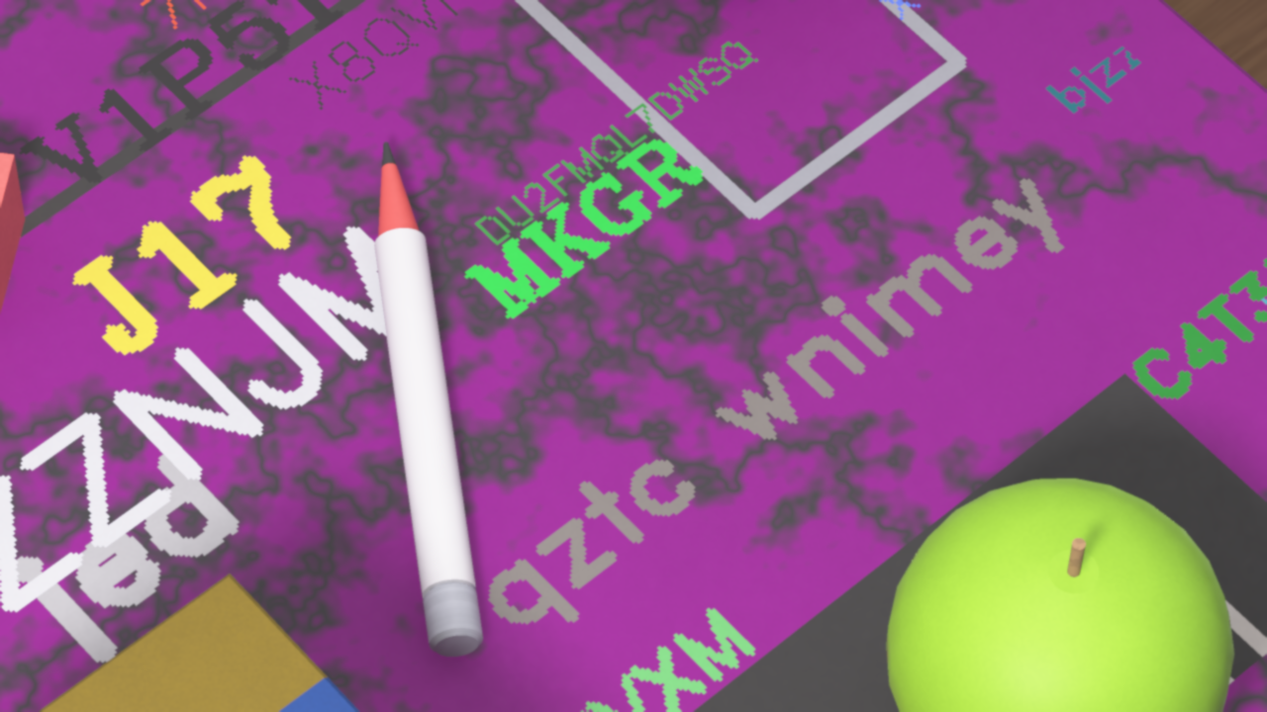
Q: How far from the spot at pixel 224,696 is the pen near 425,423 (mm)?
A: 125
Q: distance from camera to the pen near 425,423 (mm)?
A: 940
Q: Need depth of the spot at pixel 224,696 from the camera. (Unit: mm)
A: 828
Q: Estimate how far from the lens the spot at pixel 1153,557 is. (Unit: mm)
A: 873
